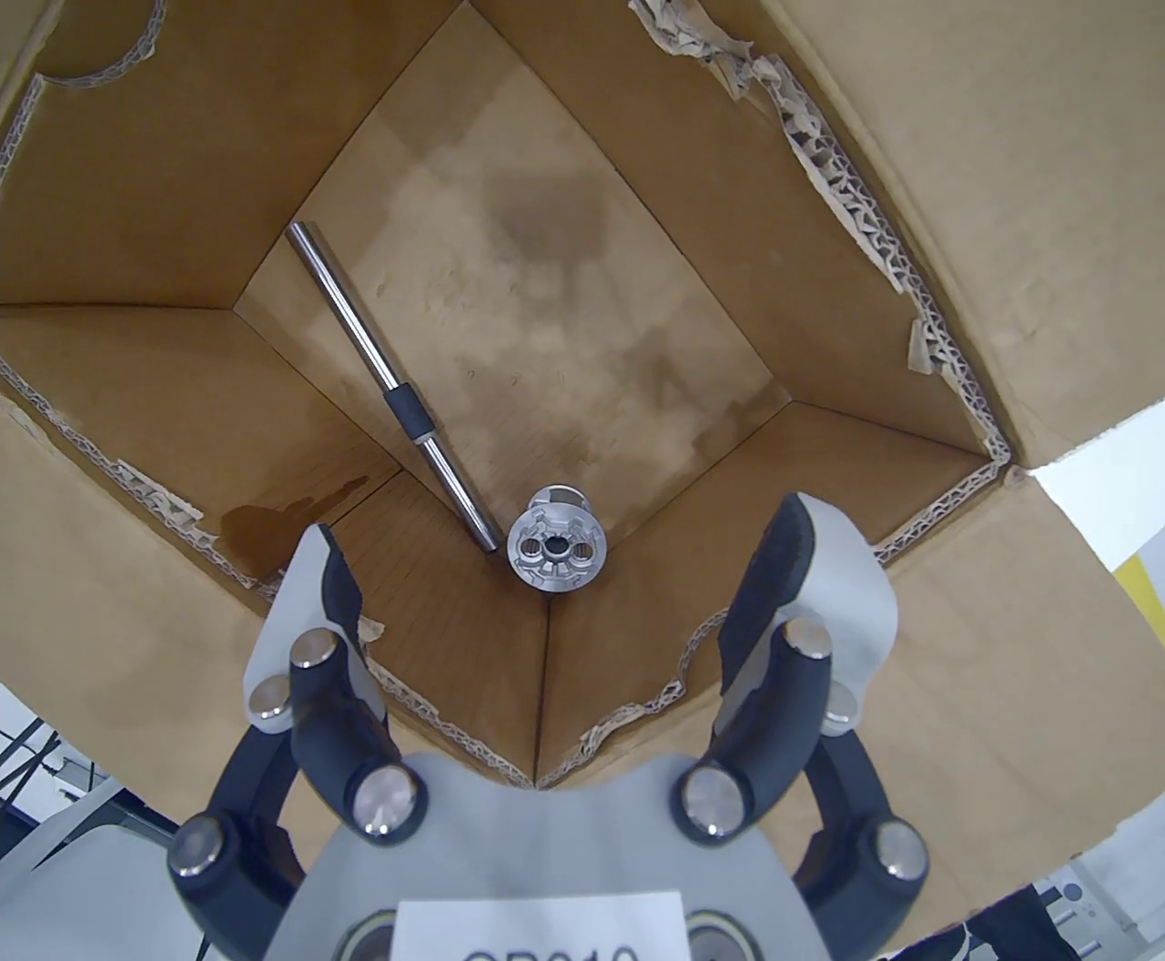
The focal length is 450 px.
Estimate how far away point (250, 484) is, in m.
0.191
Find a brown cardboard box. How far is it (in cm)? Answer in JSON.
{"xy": [637, 285], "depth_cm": 26.5}
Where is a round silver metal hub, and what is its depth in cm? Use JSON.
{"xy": [556, 545], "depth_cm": 25.9}
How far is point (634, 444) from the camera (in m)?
0.297
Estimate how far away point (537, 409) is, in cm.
28.8
